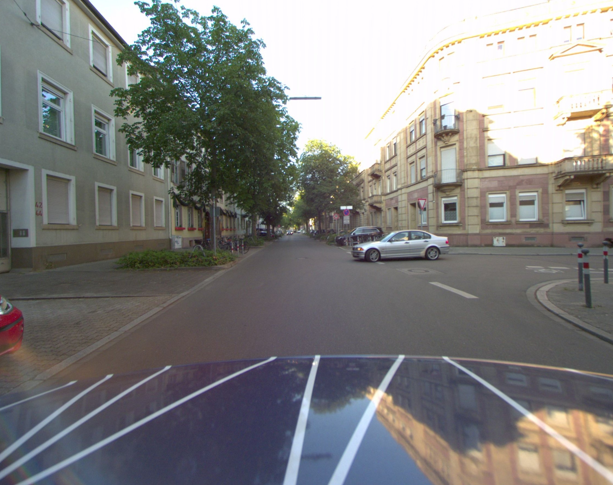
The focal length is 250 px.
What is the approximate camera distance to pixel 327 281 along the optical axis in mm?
7805

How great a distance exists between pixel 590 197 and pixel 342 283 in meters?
17.3

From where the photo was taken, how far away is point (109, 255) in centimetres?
1331

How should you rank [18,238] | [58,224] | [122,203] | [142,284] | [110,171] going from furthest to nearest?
[122,203] → [110,171] → [58,224] → [18,238] → [142,284]

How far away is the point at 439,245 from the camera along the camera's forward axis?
10.8 meters

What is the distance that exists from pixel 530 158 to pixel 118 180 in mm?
24406

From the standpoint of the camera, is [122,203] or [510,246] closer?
[122,203]

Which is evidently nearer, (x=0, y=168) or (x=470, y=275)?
(x=470, y=275)

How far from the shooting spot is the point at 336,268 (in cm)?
1029

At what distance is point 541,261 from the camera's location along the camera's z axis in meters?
10.6

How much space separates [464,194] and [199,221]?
939 inches

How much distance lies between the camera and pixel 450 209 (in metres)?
20.3

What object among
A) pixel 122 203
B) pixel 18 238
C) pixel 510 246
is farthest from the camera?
pixel 510 246

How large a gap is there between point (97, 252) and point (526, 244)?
23.9 meters

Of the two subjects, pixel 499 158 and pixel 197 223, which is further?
pixel 197 223

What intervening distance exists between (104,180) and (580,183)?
26.4 m

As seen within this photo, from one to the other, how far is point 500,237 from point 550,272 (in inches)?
323

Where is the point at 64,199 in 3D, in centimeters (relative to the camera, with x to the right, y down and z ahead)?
(-1014, -185, 1091)

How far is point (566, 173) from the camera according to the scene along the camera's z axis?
13.2 m

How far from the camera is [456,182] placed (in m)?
16.3

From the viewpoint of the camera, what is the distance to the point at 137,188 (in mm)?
15591

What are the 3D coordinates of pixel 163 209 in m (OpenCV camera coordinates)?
(-10.38, -2.46, 18.60)

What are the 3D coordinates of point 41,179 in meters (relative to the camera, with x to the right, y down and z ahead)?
(-9.96, -2.39, 9.80)
